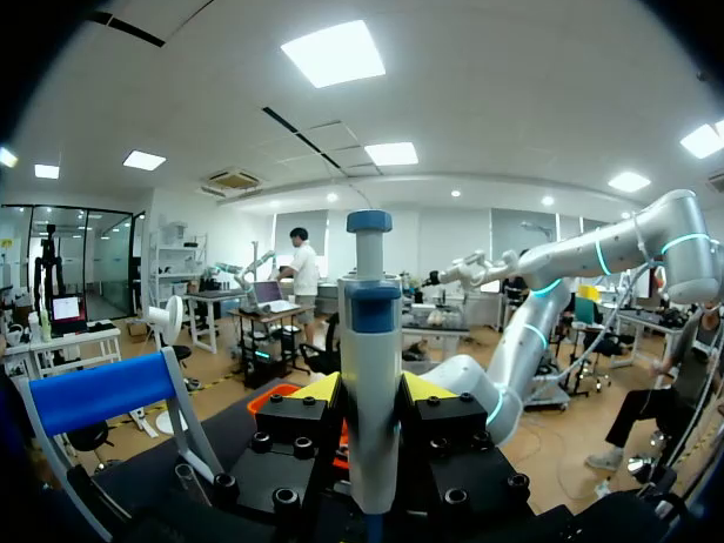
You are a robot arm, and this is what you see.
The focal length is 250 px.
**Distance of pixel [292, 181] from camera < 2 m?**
No.

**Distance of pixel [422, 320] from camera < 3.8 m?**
Yes.

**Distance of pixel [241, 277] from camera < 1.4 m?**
No.

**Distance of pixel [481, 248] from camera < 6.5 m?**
Yes.

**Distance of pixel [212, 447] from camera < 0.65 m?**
Yes.

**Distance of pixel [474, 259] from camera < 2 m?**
No.

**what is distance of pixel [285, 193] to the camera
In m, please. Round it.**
About 4.2 m.

